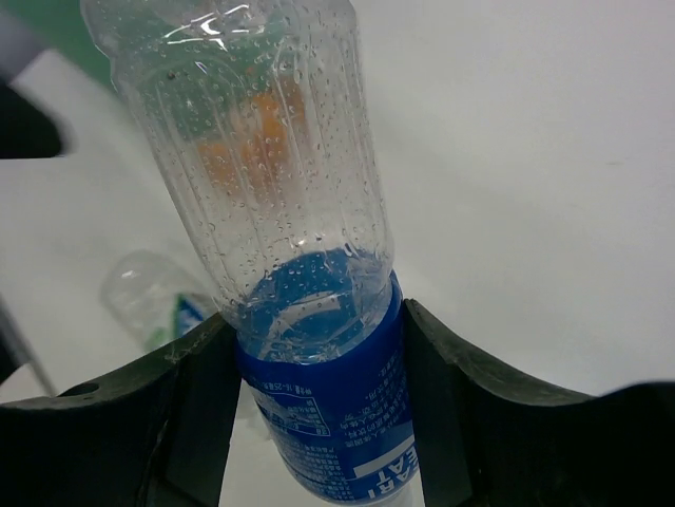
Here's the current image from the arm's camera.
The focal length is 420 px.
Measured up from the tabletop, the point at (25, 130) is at 24.7 cm.
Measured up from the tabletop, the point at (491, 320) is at 0.0 cm.
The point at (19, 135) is 24.6 cm above the tabletop.
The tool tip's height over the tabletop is 20.6 cm.
